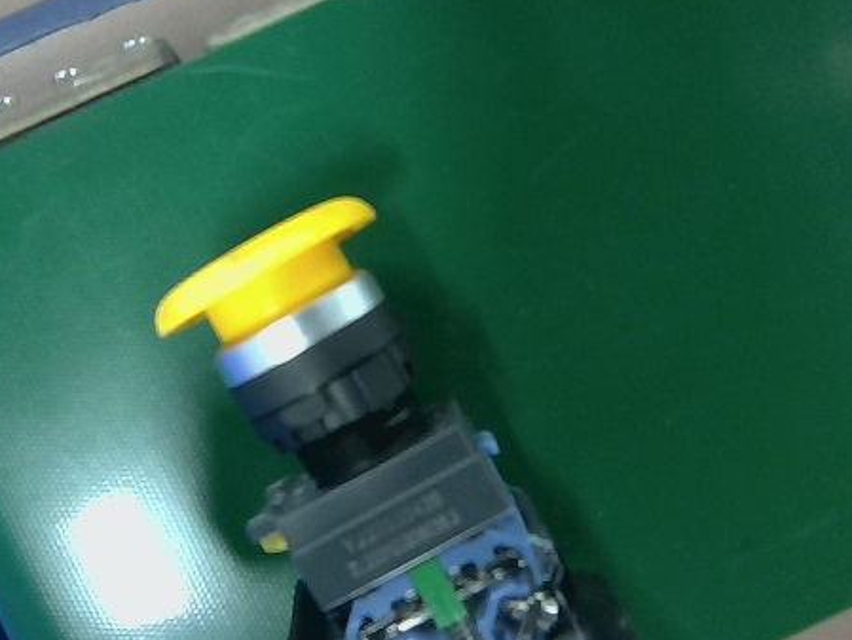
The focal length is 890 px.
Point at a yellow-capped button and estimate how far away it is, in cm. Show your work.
Pixel: (285, 266)
Endpoints: (248, 240), (289, 313)
Apparent size = √((289 - 248)² + (313 - 240)²) = 84 px
Actual size ≈ 1.3 cm
Depth = focal length · actual size / apparent size = 890 · 1.3 / 84 = 13.8 cm
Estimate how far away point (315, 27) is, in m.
0.173
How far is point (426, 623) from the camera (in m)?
0.141
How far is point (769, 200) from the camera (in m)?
0.180
